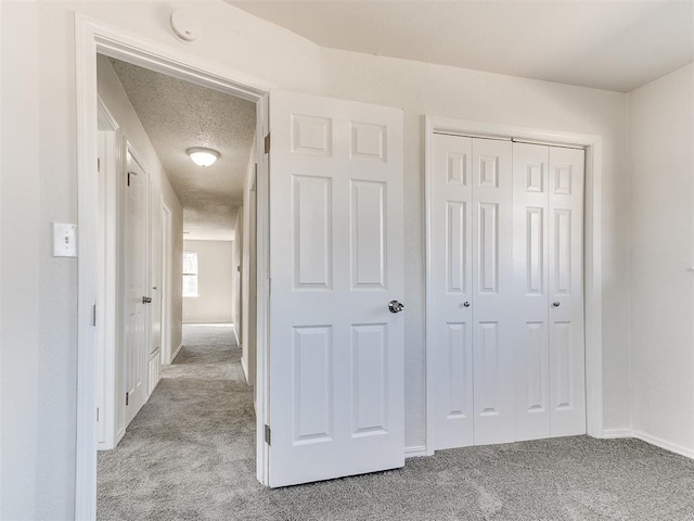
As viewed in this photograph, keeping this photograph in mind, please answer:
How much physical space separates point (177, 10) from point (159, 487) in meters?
2.28

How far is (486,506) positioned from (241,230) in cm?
504

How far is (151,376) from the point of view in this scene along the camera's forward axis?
3.74 metres

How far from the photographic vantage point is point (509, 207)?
254cm

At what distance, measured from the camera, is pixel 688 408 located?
7.77 ft

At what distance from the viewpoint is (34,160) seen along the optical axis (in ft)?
4.42

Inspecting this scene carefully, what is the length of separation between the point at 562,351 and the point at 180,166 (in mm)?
4273

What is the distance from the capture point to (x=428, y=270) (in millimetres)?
2344

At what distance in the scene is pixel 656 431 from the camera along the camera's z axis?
8.34 feet

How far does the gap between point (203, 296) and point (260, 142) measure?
9.74m

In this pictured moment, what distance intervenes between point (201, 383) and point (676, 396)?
398 cm

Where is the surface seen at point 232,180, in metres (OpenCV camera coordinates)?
(-1.52, -1.06, 5.10)

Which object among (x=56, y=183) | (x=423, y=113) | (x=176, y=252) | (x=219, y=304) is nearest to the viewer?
(x=56, y=183)

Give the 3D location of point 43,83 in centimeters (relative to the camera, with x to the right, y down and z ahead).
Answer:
(-109, -64, 138)

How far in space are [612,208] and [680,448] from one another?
1.58 meters

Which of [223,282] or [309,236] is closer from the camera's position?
[309,236]

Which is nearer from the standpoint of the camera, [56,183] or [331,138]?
[56,183]

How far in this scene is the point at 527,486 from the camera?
1.98m

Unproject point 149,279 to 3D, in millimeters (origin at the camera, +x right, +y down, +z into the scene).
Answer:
(-1884, 181, 3668)

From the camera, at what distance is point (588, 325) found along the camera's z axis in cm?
267

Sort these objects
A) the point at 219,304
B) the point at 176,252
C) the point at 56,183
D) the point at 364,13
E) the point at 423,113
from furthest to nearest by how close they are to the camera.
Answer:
the point at 219,304
the point at 176,252
the point at 423,113
the point at 364,13
the point at 56,183

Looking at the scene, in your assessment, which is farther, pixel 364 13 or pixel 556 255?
pixel 556 255

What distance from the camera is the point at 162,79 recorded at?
258 cm
